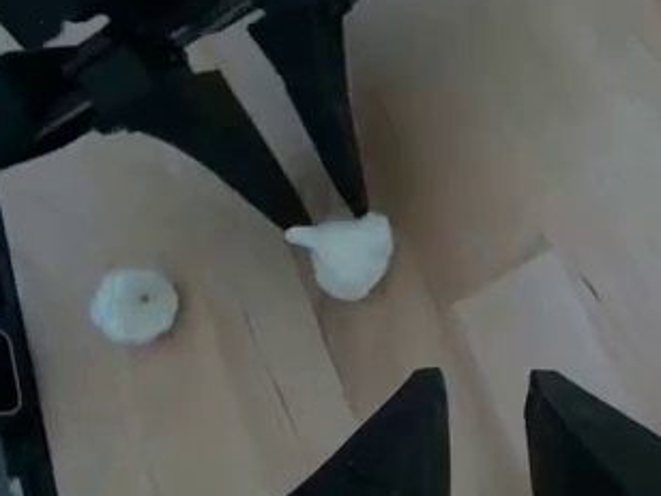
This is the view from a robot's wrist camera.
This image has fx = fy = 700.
1. State how much farther from the camera the surface at (78,269) is than the surface at (447,7).
Looks like 7.3cm.
2. The surface at (490,91) or the surface at (97,183), which one's closer?
The surface at (490,91), by the look of it.
3. Along the viewing direction, how far away is the surface at (447,181)?
About 25.7cm from the camera.
4. Give the 3D distance separating the surface at (513,432) and the surface at (490,91).
The distance is about 12.3cm.
5. Depth to the surface at (322,140), please.
Roughly 23.6cm from the viewpoint.
6. Measure how far the surface at (322,140) and the surface at (78,269) are from each other.
Looks like 16.7cm.
7. What distance separates the surface at (447,7) from the surface at (447,181)?
My estimate is 7.2cm.
